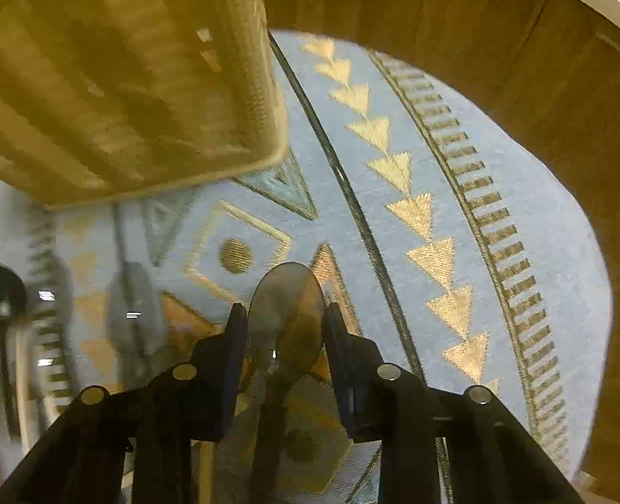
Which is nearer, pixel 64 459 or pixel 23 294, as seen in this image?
pixel 64 459

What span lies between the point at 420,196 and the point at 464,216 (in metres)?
0.028

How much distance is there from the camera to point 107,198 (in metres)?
0.144

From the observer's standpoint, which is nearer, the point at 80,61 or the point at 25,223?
the point at 80,61

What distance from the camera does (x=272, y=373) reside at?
135 mm

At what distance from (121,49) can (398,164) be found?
0.467 feet

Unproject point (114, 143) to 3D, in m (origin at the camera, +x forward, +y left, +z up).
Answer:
(0.101, 0.078, 0.044)

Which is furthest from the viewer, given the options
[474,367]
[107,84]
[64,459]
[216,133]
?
[474,367]

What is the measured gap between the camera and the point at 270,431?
0.425 feet

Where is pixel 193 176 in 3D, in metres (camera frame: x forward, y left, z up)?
(0.141, 0.057, 0.037)

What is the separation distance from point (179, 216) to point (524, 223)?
0.655ft

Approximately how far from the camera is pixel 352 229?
15.2 cm

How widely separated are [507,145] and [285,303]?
0.172 metres

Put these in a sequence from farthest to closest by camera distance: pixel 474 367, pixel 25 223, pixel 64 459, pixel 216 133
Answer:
pixel 25 223
pixel 474 367
pixel 216 133
pixel 64 459

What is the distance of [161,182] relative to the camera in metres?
0.140

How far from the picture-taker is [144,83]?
76 millimetres

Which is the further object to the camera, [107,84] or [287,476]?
[287,476]

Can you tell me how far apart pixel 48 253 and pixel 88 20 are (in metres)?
0.172

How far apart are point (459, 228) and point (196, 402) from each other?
5.75 inches

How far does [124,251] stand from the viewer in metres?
0.151

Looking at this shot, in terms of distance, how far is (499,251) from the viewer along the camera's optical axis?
0.149 meters

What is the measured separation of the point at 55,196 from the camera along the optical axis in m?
0.129

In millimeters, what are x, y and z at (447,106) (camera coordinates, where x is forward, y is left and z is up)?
(170, -91, 93)
